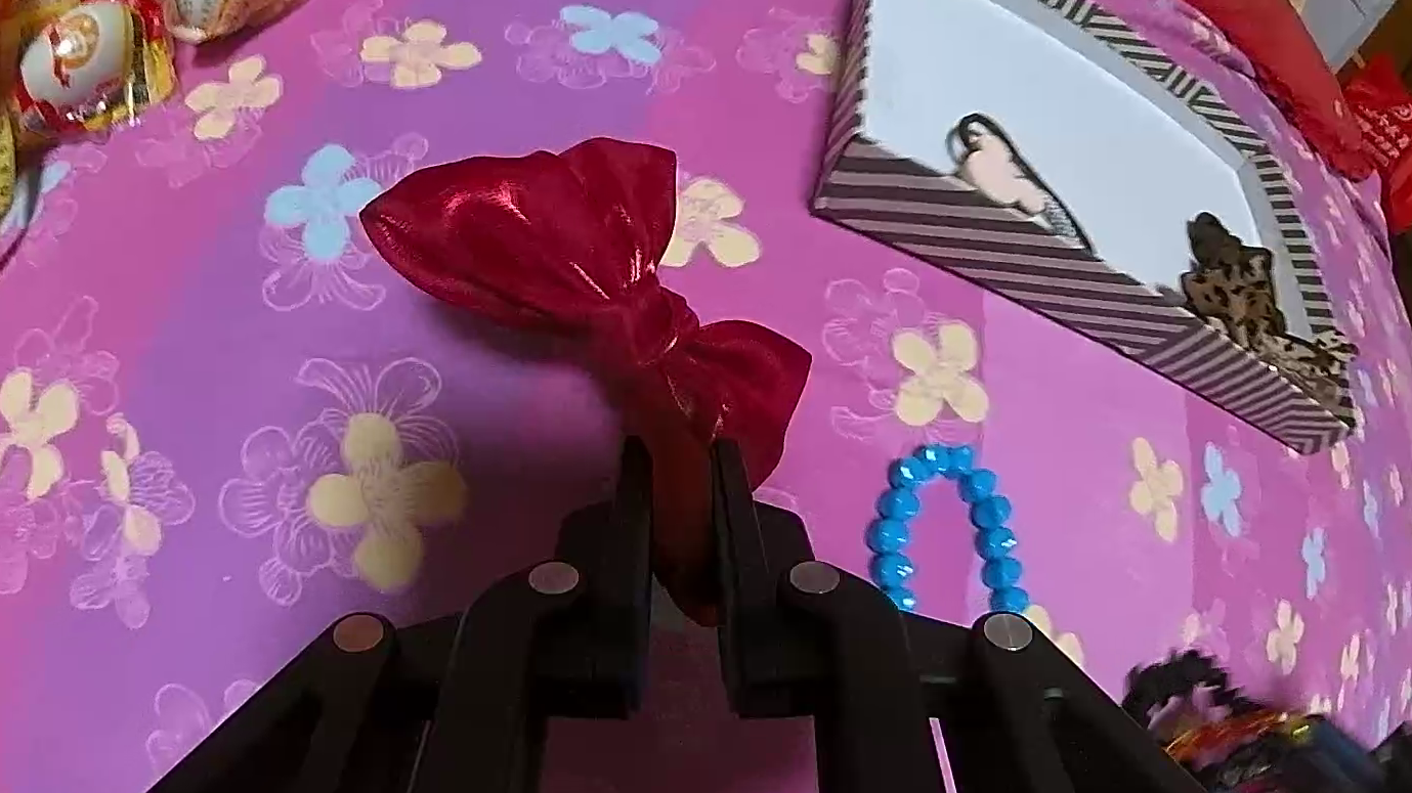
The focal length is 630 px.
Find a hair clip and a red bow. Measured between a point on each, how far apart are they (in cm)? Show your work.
Hair clip: pixel (1002, 168), depth ≈ 21.0 cm
Red bow: pixel (583, 265), depth ≈ 12.2 cm
Gap in the image plane ≈ 14.7 cm
Depth gap = 21.0 − 12.2 = 8.8 cm
Distance = √(gap in the image plane² + depth gap²) = √(14.7² + 8.8²) = 17.1 cm
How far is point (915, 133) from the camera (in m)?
0.229
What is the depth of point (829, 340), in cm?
17.8
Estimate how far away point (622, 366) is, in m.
0.121
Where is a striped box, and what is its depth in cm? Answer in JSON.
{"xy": [992, 245], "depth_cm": 18.0}
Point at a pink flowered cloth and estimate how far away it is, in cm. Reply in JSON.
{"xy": [173, 357], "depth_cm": 13.3}
